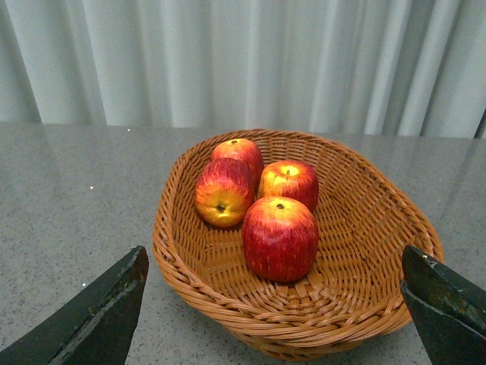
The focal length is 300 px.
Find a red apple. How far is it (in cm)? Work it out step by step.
Pixel: (279, 228)
Endpoints: (280, 197), (280, 281)
Size in the image = 281 − 197 = 84 px
True size ≈ 7.2 cm
Depth = focal length × true size ÷ size in the image = 300 × 7.2 ÷ 84 = 25.7 cm
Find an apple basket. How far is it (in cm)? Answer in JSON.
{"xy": [348, 302], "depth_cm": 24.8}
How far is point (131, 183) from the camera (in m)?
0.441
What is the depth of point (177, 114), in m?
0.657
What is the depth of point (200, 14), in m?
0.570
